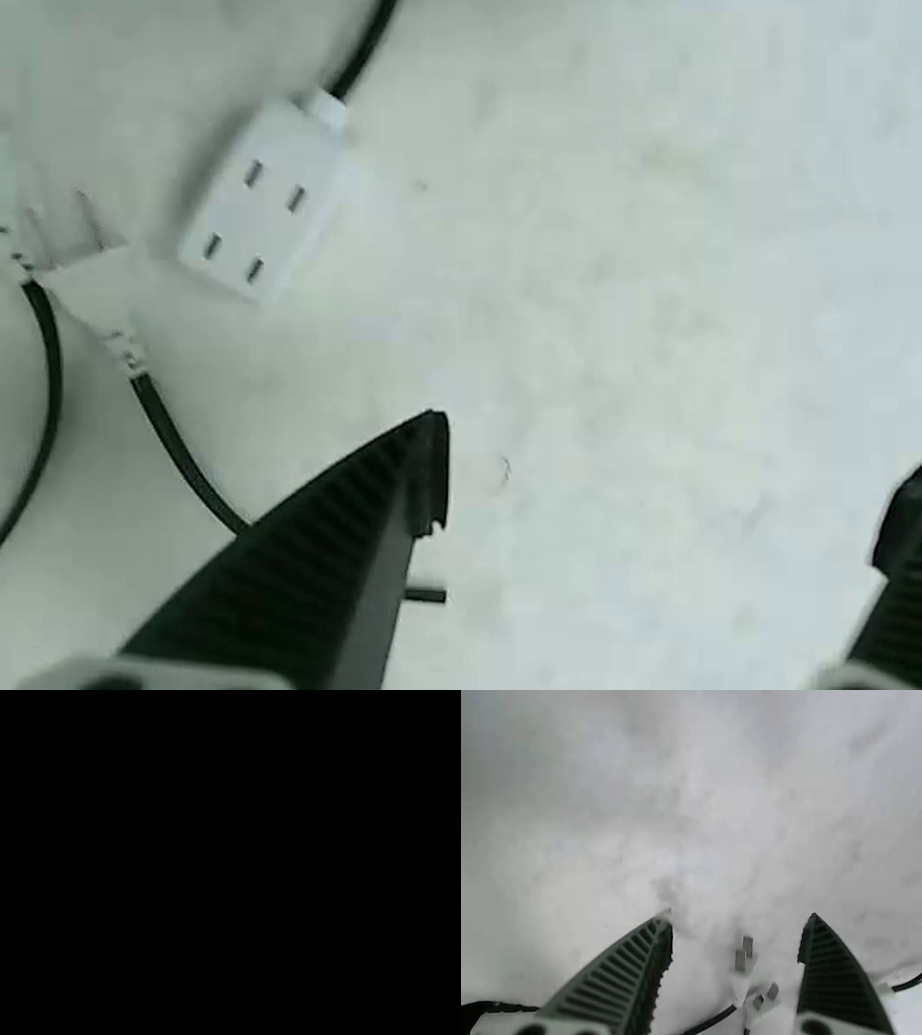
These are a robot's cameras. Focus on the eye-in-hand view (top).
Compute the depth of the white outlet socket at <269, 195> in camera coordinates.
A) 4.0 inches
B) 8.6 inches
B)
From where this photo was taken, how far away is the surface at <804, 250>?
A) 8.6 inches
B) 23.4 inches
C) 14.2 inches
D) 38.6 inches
A)
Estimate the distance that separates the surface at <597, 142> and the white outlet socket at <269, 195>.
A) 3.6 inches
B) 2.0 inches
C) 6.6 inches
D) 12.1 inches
A)
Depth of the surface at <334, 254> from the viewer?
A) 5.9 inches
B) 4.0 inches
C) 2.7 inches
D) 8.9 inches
D)
